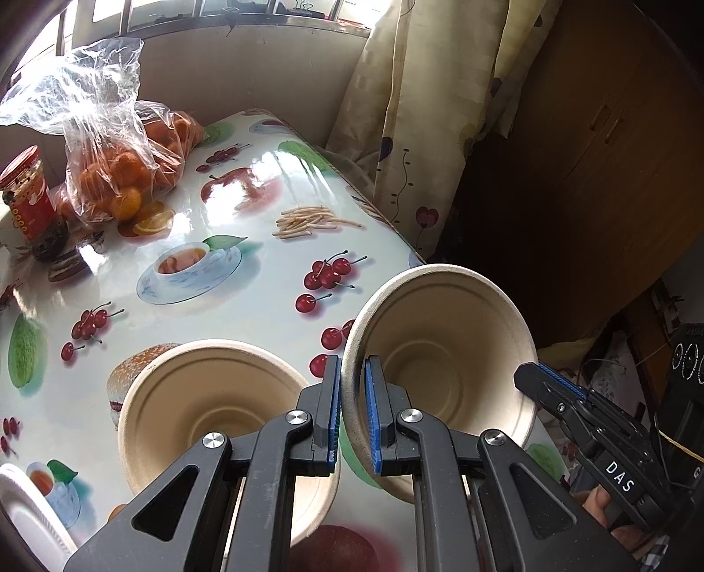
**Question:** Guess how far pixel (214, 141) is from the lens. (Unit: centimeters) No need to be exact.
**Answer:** 34 centimeters

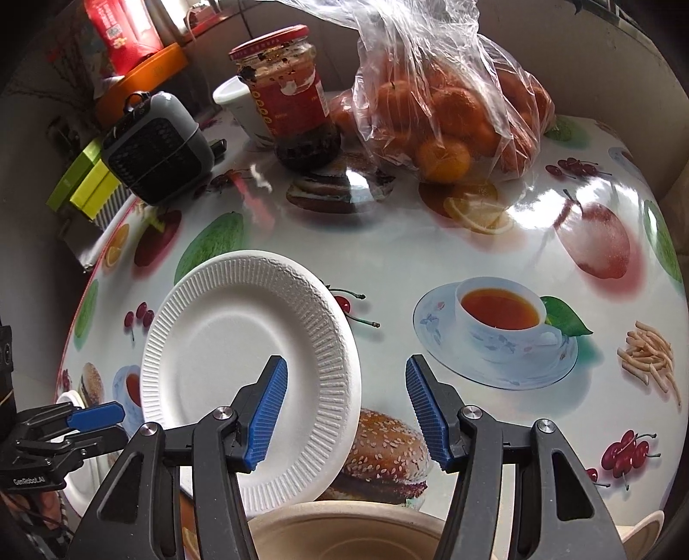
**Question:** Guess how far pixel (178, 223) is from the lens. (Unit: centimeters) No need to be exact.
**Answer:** 25 centimeters

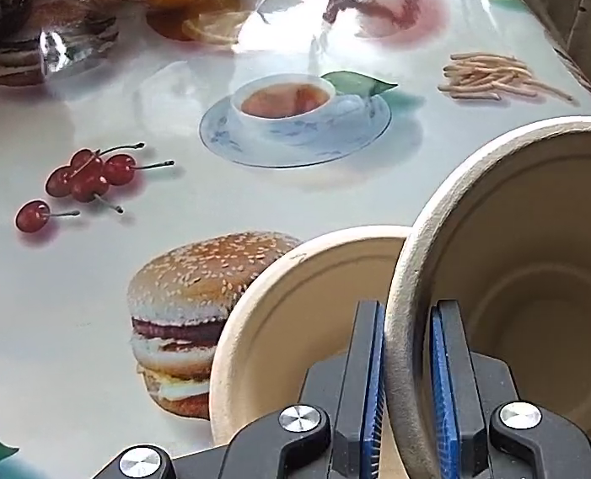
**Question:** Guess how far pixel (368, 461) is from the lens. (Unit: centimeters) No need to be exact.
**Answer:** 8 centimeters

